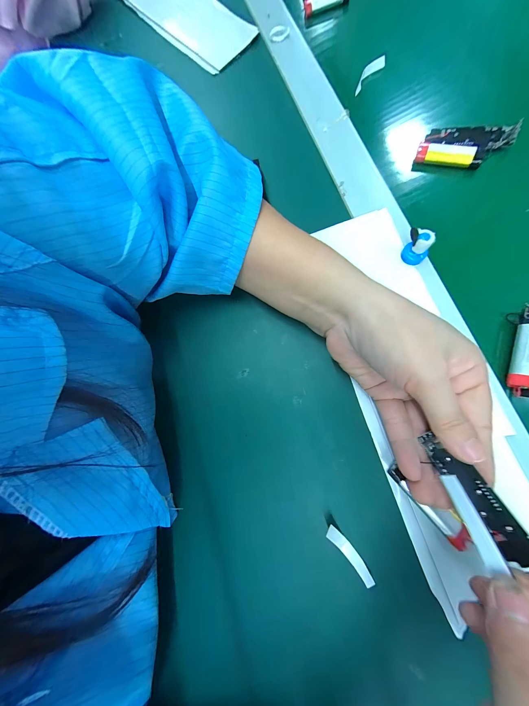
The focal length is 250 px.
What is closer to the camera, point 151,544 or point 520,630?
point 520,630

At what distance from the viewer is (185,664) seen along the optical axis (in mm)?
185

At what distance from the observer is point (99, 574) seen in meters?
0.142

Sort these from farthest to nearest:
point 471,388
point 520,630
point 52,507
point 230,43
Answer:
point 230,43 > point 471,388 > point 52,507 > point 520,630

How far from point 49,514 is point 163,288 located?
15.3 centimetres

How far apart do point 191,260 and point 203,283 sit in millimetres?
23

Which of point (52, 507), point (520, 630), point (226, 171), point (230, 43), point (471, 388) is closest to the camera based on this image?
point (520, 630)

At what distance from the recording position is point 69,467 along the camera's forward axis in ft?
0.425

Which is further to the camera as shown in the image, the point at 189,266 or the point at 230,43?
the point at 230,43

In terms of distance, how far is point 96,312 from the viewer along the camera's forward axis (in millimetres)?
153

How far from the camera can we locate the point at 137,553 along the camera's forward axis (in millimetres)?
161

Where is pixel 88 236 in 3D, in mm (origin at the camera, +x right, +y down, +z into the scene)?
(-100, -66, 140)

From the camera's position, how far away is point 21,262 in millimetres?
116

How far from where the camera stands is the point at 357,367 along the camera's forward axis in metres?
0.170

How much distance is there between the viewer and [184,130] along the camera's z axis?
169 millimetres

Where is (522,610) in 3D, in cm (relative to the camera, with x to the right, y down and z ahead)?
(10.0, 10.0, 9.6)

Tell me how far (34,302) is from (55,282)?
0.016 metres

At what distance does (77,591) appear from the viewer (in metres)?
0.133

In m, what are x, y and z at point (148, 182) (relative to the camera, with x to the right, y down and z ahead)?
(-0.068, -0.100, 0.144)

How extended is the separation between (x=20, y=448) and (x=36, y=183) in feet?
0.432

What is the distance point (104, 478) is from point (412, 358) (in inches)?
7.22

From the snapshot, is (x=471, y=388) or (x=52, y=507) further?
(x=471, y=388)

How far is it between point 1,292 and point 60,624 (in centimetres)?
16.8
